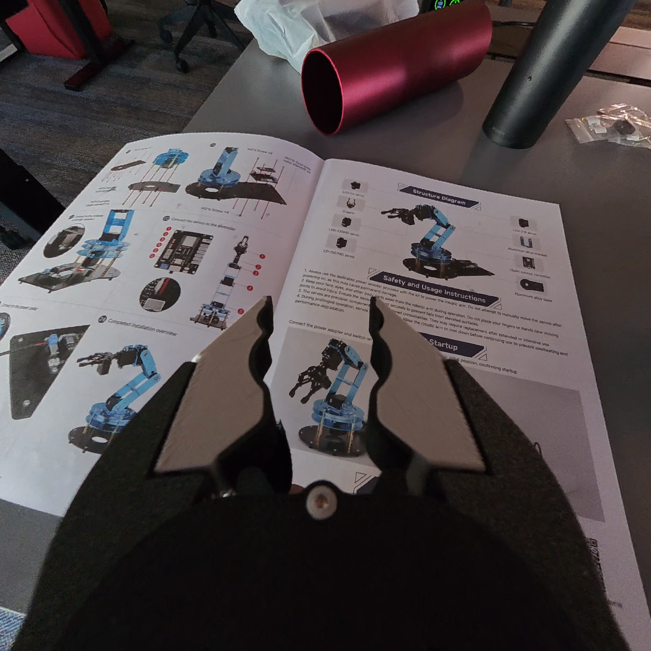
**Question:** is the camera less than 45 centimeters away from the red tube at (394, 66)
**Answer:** Yes.

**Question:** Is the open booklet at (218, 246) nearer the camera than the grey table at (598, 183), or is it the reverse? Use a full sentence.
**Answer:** Of the open booklet at (218, 246) and the grey table at (598, 183), the lower depth value goes to the open booklet.

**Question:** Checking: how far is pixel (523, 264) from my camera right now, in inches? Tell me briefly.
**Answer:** Pixel (523, 264) has a depth from the camera of 8.2 inches.

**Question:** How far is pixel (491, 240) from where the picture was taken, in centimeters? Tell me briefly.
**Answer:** The distance from the camera to pixel (491, 240) is 21.8 centimeters.

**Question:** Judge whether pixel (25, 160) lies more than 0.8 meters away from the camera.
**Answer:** Yes.

